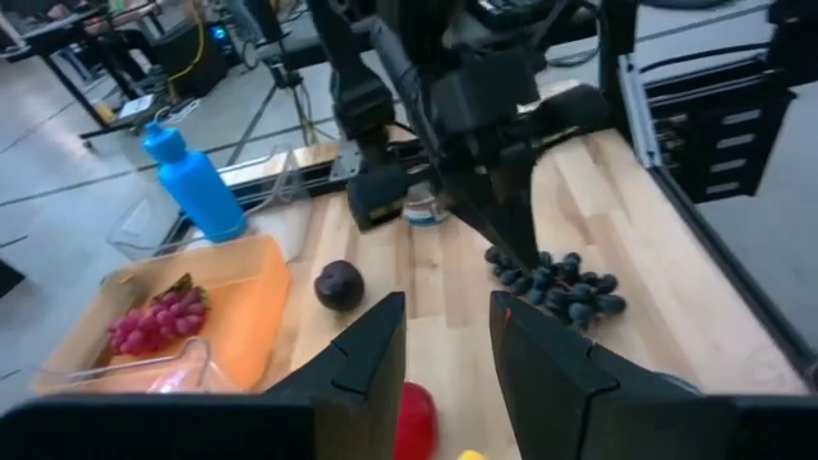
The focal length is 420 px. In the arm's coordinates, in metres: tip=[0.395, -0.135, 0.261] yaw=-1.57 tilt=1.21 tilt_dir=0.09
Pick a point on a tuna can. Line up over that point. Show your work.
Tuna can: at (424, 212)
Spot straight below the gripper: below the picture
Error right in the picture ≈ -0.058 m
Error up in the picture ≈ 0.362 m
Picture right, in the arm's axes = (cos(yaw), sin(yaw)) = (cos(-1.57), sin(-1.57)) = (0.001, -1.000)
Picture up, in the arm's axes = (-sin(yaw), cos(yaw)) = (1.000, 0.001)
Move = error right * picture right + error up * picture up = -0.058 * (0.001, -1.000) + 0.362 * (1.000, 0.001) = (0.362, 0.058) m
Goal = tip + move = (0.395, -0.135) + (0.362, 0.058) = (0.757, -0.077) m
Length of the move = sqrt(0.362^2 + 0.058^2) = 0.367 m
Lined up to begin with (within 0.02 m)? 0.367 >= 0.02, so no
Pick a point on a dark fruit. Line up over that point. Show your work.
Dark fruit: at (339, 281)
Spot straight below the gripper: below the picture
Error right in the picture ≈ -0.156 m
Error up in the picture ≈ 0.245 m
Picture right, in the arm's axes = (cos(yaw), sin(yaw)) = (cos(-1.57), sin(-1.57)) = (0.001, -1.000)
Picture up, in the arm's axes = (-sin(yaw), cos(yaw)) = (1.000, 0.001)
Move = error right * picture right + error up * picture up = -0.156 * (0.001, -1.000) + 0.245 * (1.000, 0.001) = (0.245, 0.156) m
Goal = tip + move = (0.395, -0.135) + (0.245, 0.156) = (0.640, 0.021) m
Length of the move = sqrt(0.245^2 + 0.156^2) = 0.290 m
Lined up to begin with (within 0.02 m)? 0.290 >= 0.02, so no
